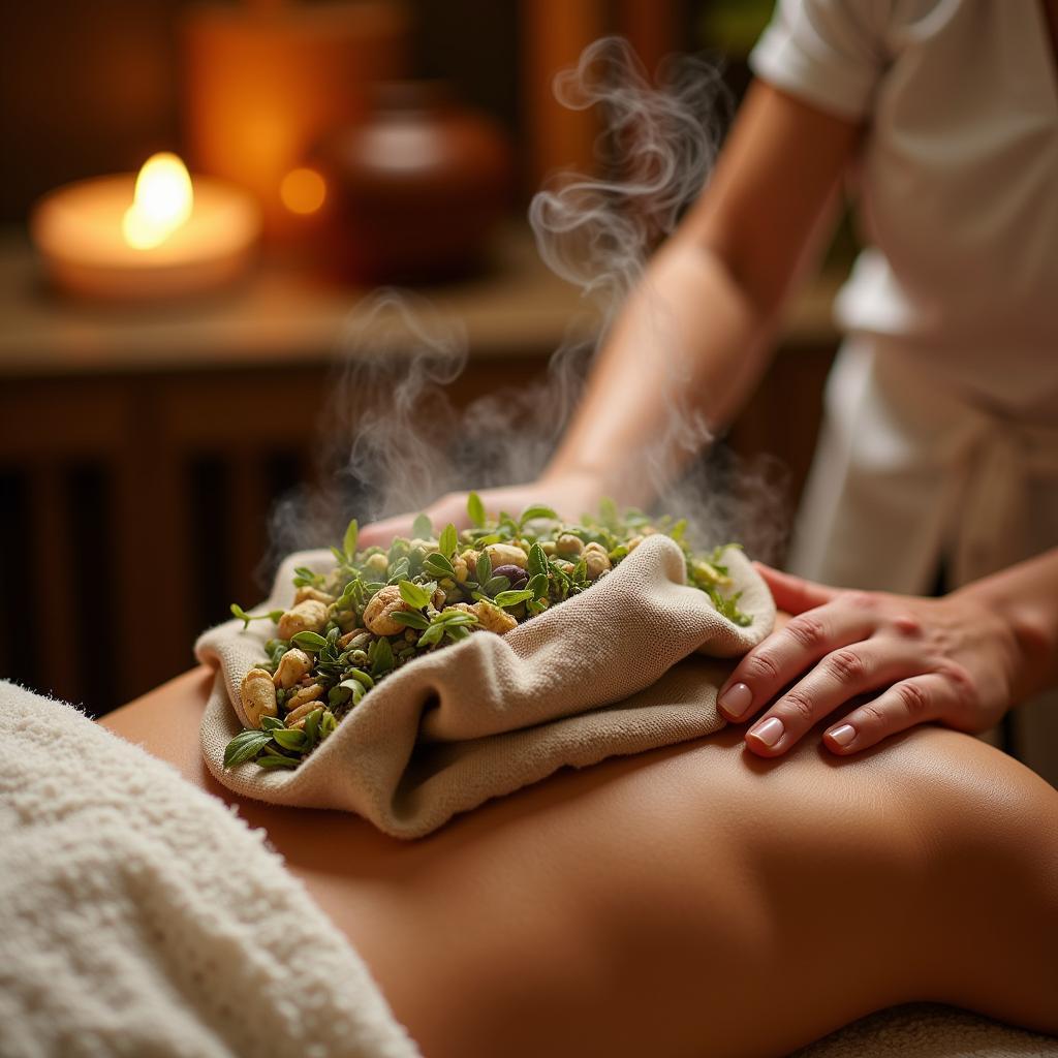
the camera and pixel <88, 370> less than 2.5 feet apart?
A: Yes
B: No
B: No
Can you tell if the lit candle at <146, 234> is more than 3 feet away from the camera?
A: Yes
B: No
A: Yes
So how far away from us is the dark ceramic pot at <413, 187> in this picture?
A: 5.4 feet
B: 3.1 feet
A: 5.4 feet
